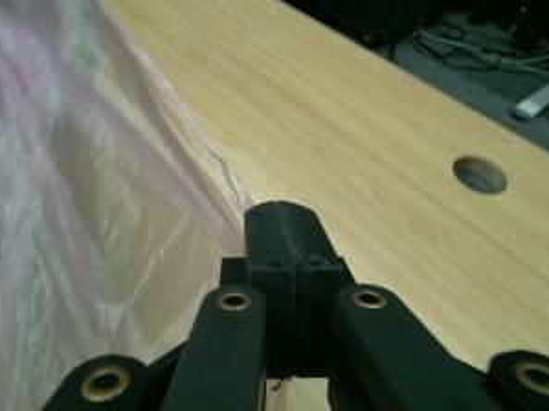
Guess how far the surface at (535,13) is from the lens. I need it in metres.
Approx. 1.808 m.
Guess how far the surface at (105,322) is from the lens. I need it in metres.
Approx. 0.253 m.
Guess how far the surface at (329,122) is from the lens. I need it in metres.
Approx. 0.416 m.
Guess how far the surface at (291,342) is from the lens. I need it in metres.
Approx. 0.081 m.
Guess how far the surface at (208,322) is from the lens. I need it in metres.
Approx. 0.064 m.
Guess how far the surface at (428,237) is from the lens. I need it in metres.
Approx. 0.335 m.
